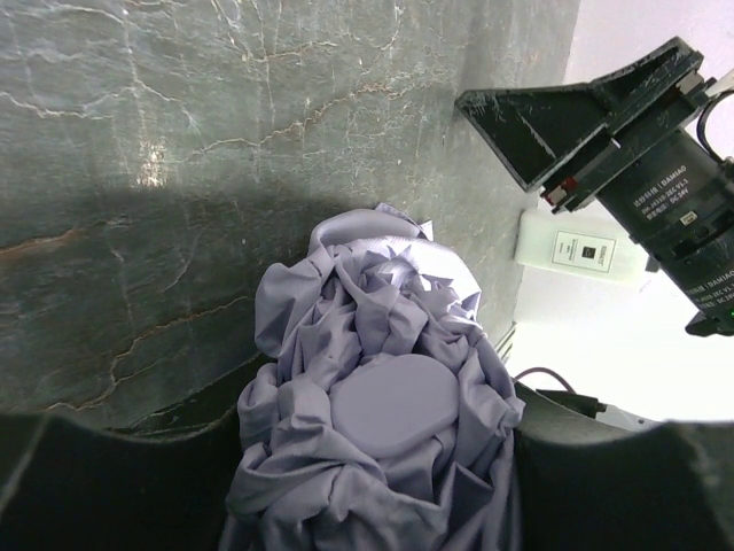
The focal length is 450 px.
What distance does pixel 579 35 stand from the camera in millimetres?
717

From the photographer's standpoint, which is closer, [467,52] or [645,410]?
[467,52]

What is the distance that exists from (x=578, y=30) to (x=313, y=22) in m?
0.734

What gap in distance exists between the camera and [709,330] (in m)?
0.256

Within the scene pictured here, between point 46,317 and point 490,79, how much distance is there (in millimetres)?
342

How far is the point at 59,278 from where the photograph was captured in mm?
97

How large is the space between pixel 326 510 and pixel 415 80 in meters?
0.215

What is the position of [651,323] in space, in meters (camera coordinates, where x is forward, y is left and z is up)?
(0.734, -0.458, -0.076)

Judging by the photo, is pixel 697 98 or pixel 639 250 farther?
pixel 639 250

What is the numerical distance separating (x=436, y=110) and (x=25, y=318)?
0.231 meters

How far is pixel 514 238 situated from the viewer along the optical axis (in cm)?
61.8

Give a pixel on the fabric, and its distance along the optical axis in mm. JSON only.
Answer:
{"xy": [384, 402], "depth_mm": 85}

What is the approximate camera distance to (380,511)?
72 mm

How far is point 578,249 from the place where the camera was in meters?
0.590

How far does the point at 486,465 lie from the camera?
3.41 inches

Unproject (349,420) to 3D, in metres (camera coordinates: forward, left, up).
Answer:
(0.082, 0.005, -0.026)

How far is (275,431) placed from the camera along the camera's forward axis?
0.082 meters

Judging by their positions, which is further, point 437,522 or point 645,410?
point 645,410
